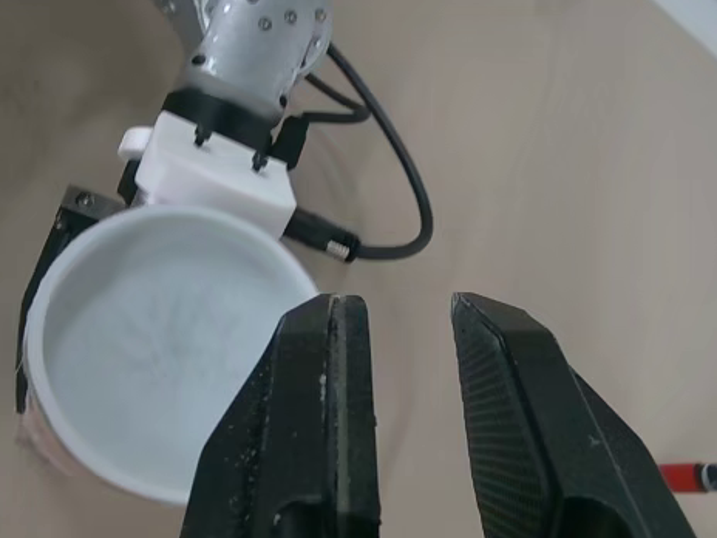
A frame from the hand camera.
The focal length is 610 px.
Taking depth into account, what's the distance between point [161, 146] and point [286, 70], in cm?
7.7 cm.
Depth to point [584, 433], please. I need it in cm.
6.5 cm.
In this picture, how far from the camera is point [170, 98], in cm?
23.8 cm.
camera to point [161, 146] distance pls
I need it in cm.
19.3 cm.
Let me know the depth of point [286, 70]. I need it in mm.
248 mm.
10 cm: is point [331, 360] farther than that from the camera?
No.
